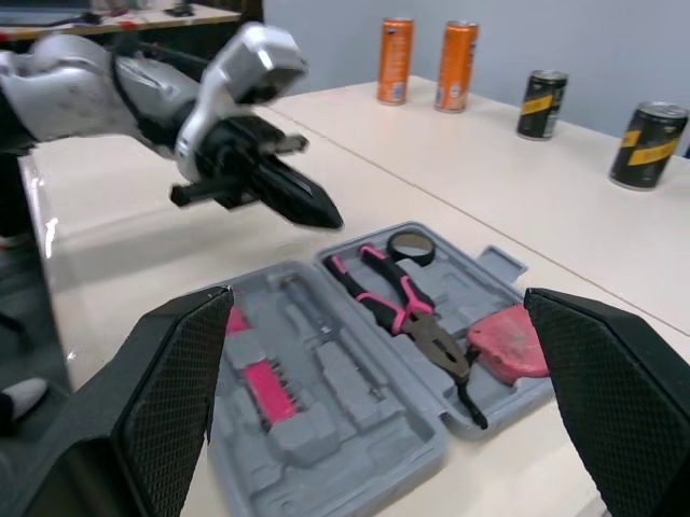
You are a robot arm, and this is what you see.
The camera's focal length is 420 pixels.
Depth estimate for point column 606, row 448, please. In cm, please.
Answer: 7.3 cm
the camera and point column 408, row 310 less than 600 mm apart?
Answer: Yes
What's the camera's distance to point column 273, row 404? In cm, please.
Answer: 25.0 cm
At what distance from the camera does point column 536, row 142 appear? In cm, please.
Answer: 64.4 cm
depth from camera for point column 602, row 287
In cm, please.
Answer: 36.5 cm
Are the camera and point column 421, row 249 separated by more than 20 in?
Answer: No
